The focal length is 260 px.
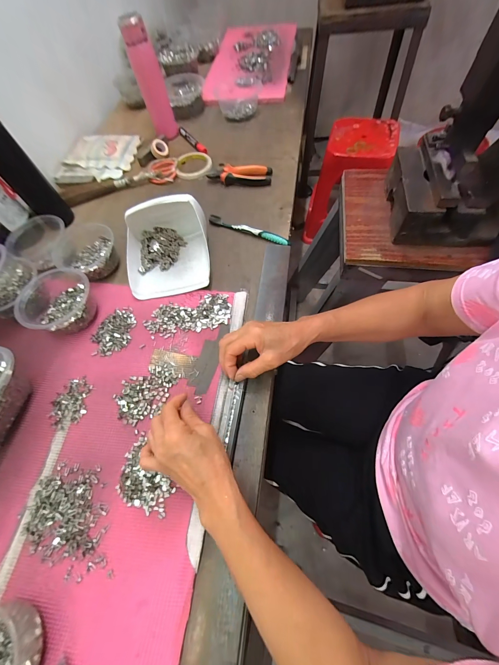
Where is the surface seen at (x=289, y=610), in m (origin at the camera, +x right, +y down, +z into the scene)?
(0.035, 0.248, 0.235)

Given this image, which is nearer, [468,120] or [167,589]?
[167,589]

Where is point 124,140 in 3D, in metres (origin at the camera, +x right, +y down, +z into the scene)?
(-0.340, -0.522, 0.717)

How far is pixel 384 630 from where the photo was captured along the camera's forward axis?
640mm

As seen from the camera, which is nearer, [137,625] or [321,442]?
[137,625]

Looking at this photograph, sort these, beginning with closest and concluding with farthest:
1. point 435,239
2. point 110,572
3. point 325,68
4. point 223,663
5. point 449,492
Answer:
point 449,492 → point 223,663 → point 110,572 → point 435,239 → point 325,68

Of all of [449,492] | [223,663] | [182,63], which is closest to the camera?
[449,492]

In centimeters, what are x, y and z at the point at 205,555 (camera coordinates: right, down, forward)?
(-5.2, 26.4, 31.1)

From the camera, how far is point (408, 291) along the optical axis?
0.396 metres

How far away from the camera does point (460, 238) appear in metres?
0.510

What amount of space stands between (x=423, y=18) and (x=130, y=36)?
1169 mm

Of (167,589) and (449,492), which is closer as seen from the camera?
(449,492)

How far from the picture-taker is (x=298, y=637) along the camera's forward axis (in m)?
0.227

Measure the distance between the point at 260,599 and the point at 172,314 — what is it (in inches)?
14.76

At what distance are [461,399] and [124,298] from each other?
0.508m

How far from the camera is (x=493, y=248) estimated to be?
0.509m

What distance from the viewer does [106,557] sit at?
1.023ft

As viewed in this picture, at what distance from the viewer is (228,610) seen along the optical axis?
0.290 meters

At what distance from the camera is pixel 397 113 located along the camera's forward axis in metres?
1.164

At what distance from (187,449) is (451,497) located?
0.841 feet

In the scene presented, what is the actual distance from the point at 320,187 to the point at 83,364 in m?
1.159

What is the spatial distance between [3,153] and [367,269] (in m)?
0.716

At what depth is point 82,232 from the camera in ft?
1.704
